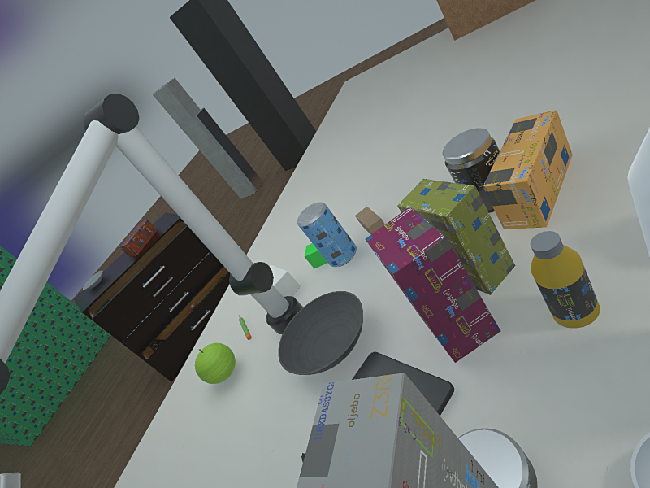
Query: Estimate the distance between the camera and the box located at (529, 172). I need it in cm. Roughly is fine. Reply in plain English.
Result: The box located at (529, 172) sits about 63 centimeters away.
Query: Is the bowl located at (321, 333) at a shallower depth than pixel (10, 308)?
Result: no
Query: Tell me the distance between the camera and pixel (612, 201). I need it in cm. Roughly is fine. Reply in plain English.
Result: I'd say 63 centimeters.
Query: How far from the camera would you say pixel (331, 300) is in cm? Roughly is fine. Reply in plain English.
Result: About 78 centimeters from the camera.
